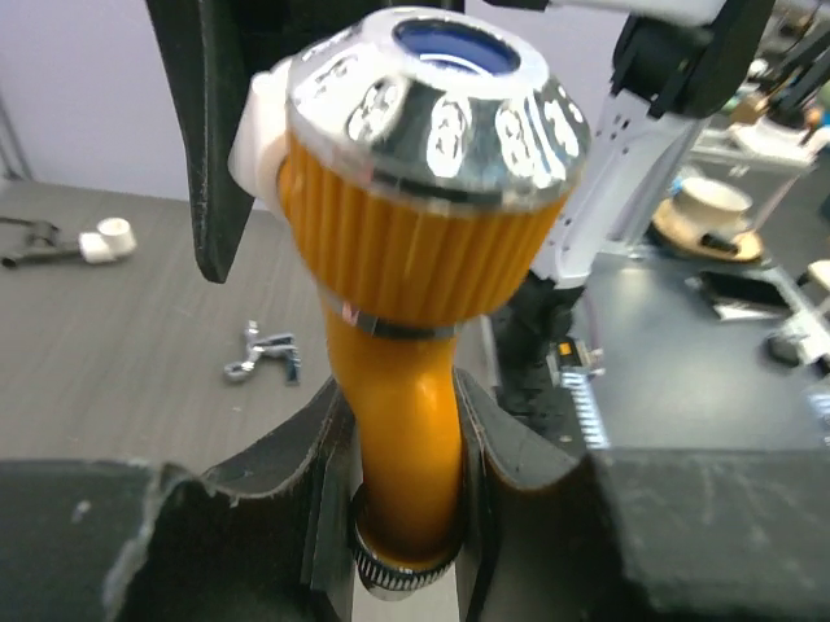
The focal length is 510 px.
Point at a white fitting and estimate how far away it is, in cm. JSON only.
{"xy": [105, 245], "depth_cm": 63.9}
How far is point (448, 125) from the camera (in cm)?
6.2
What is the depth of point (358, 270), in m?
0.074
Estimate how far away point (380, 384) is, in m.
0.097
